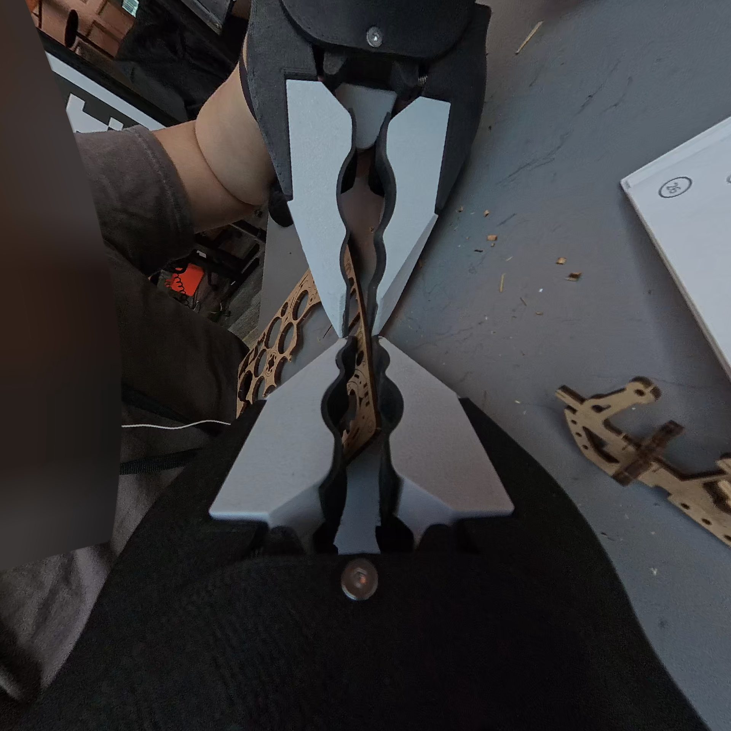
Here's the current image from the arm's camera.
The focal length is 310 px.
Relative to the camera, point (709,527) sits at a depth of 6.9 cm.
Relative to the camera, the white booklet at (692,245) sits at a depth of 7.9 cm.
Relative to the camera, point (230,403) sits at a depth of 31.5 cm.
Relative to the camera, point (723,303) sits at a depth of 7.2 cm.
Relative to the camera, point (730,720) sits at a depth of 6.3 cm.
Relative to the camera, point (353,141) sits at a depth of 12.3 cm.
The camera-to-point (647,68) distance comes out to 10.2 cm.
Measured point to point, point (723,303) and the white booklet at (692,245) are 1.9 cm apart.
